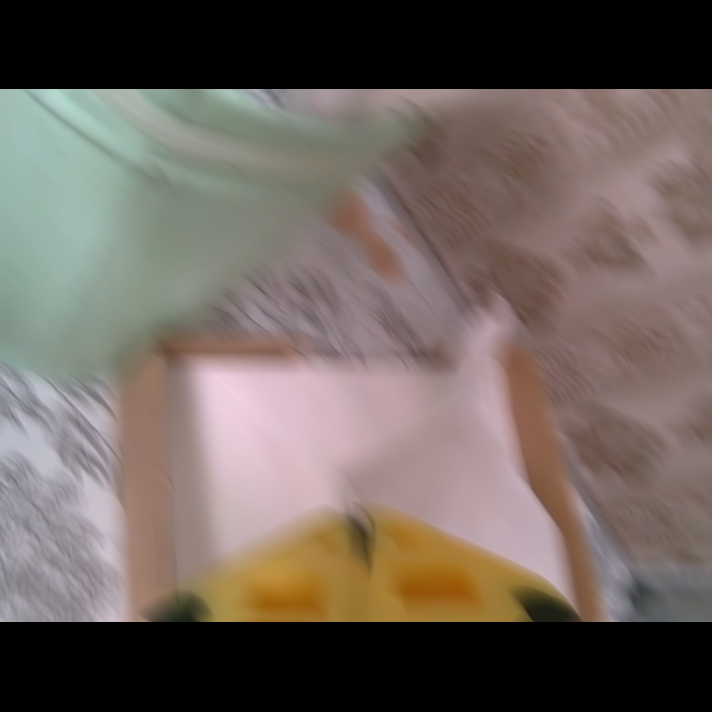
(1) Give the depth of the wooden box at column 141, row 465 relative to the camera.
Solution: 160 millimeters
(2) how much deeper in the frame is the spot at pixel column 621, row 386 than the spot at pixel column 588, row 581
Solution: 101 millimeters
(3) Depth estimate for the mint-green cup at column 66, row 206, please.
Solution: 91 millimeters
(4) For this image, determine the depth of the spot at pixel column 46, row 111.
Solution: 74 millimeters
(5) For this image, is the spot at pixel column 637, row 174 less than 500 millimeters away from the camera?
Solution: Yes
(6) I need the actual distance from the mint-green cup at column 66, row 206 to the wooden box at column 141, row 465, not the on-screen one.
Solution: 94 millimeters
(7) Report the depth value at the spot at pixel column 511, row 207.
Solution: 332 millimeters
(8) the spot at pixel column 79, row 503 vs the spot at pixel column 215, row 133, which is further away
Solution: The spot at pixel column 79, row 503
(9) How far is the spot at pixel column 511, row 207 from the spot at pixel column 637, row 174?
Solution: 76 millimeters
